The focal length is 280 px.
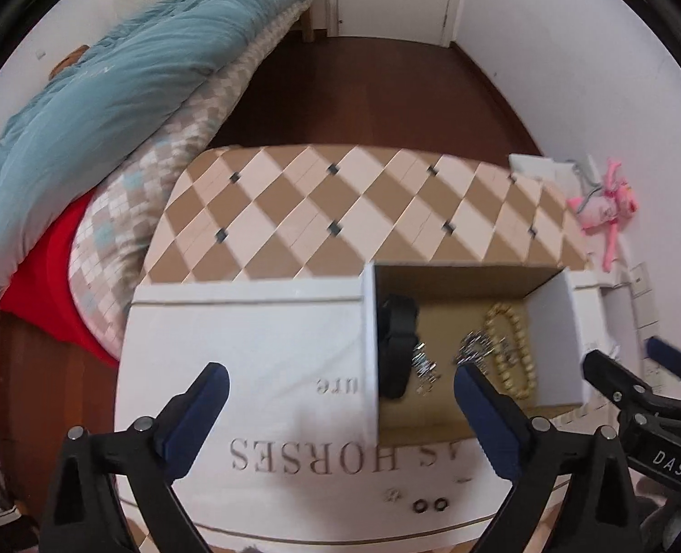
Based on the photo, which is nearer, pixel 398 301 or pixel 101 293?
pixel 398 301

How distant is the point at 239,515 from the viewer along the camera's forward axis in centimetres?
16.7

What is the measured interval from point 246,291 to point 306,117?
105.3 cm

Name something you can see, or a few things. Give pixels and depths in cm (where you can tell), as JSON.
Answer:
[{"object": "box", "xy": [452, 278], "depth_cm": 20.2}, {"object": "beaded bracelet", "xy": [513, 353]}]

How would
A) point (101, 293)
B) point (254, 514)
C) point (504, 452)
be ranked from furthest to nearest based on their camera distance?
1. point (101, 293)
2. point (254, 514)
3. point (504, 452)

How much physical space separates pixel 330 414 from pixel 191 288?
180mm

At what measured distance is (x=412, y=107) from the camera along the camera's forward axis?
109.3cm

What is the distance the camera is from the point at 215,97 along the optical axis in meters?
0.42

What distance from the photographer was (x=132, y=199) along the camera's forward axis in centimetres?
28.9

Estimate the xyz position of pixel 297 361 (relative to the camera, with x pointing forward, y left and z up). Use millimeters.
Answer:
(227, 36, -72)

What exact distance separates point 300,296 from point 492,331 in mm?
183

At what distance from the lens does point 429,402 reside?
211 millimetres

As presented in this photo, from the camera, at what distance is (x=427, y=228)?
28.0 cm

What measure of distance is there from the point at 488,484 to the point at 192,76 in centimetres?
67.2

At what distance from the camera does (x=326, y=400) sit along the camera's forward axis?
21.4 cm

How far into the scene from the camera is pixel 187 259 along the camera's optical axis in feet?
0.88

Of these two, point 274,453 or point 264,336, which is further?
point 264,336

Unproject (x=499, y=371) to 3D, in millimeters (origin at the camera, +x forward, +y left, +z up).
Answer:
(219, -149, -87)
